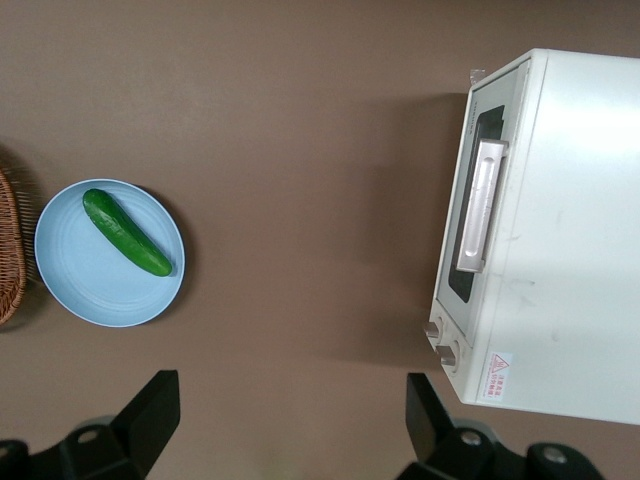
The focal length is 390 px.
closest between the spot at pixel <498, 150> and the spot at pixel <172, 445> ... the spot at pixel <498, 150>
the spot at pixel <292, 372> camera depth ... 0.628 m
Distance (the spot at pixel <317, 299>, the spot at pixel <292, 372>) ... 0.132 m
